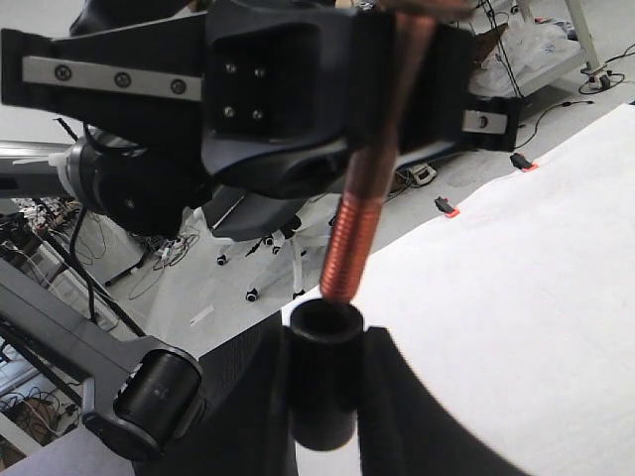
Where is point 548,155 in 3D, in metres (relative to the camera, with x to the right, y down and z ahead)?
(0.335, -0.091, 0.733)

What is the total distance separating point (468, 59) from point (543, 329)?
44.1cm

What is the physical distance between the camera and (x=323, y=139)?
0.10 metres

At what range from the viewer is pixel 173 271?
373.9 cm

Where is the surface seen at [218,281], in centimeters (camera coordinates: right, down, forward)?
(-66.3, 41.5, 313.3)

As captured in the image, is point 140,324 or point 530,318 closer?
point 530,318

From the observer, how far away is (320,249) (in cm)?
270.4

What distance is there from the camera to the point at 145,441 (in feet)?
1.47

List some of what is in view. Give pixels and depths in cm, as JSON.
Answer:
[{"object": "black sleeve", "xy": [324, 373], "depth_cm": 10.2}]

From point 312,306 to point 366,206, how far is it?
0.088ft

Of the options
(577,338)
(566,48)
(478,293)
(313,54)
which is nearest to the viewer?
(313,54)

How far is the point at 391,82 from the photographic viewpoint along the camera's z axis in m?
0.10

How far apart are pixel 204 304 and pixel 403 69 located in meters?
2.99

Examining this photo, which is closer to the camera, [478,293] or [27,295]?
[27,295]

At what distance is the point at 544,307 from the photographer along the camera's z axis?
1.656 feet

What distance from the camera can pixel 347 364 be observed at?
103 mm

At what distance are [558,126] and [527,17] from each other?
0.71m

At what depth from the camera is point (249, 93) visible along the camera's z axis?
0.374 ft
